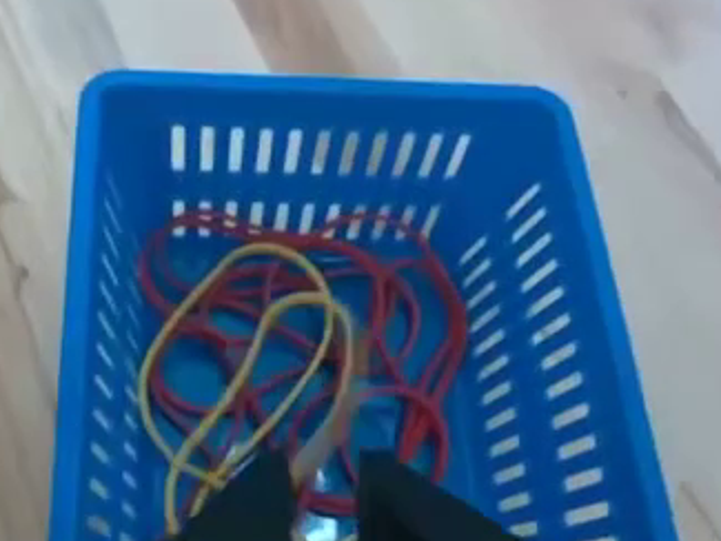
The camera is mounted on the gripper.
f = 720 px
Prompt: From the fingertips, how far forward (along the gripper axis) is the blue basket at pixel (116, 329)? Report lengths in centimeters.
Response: roughly 6 cm

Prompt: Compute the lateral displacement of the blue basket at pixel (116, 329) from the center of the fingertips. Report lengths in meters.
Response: 0.04 m to the left

